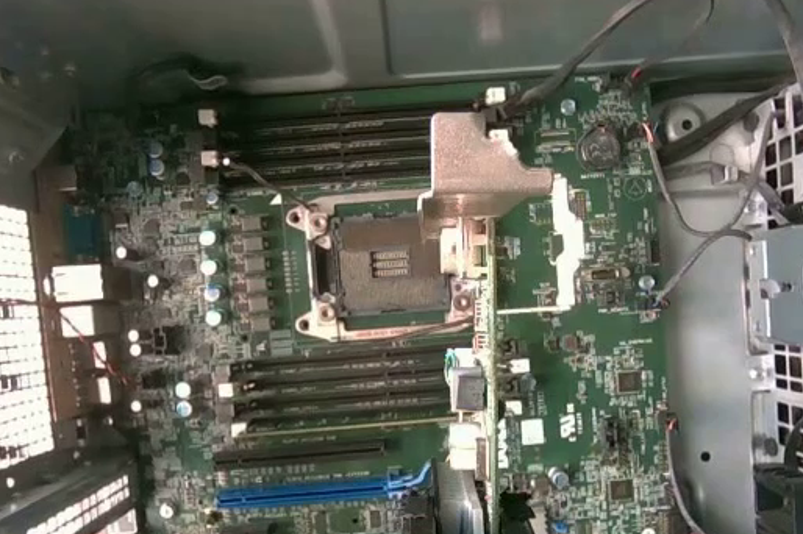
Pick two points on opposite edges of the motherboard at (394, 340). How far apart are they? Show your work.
Actual size ≈ 28.7 cm
Edges: (117, 361), (659, 321)
Size in pixels = √((659 − 117)² + (361 − 321)²) = 543 px
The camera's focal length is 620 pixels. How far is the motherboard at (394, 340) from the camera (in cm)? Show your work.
Distance from the camera = focal length × actual size / size in pixels = 620 × 28.7 / 543 = 32.8 cm
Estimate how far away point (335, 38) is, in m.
0.265
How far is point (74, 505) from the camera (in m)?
0.263
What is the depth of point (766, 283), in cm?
24.9
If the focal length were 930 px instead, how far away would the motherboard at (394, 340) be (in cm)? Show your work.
Distance from the camera = focal length × actual size / size in pixels = 930 × 28.7 / 543 = 49.2 cm
